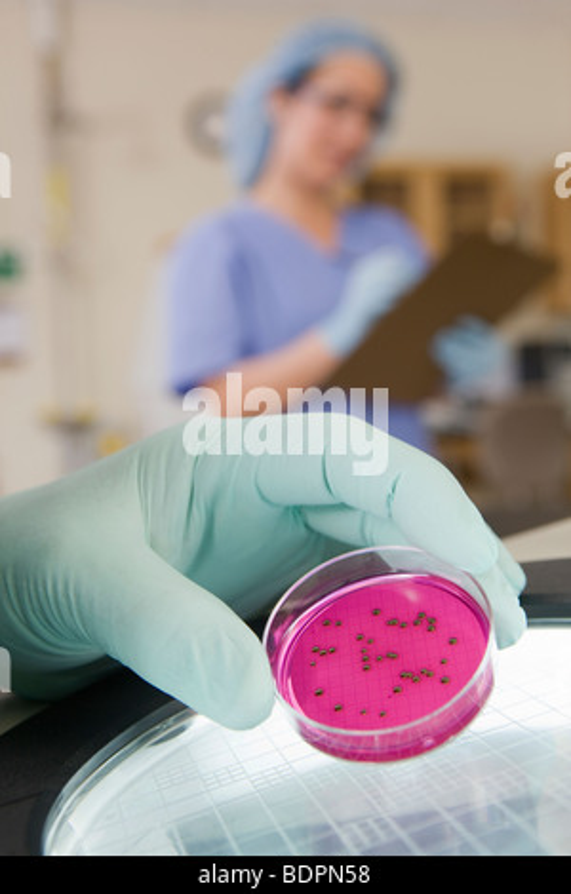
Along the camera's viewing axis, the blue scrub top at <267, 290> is 1.57 meters out.
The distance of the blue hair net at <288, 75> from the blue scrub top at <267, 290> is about 0.31 meters.
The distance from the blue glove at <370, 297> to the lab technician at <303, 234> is 0.13 meters.
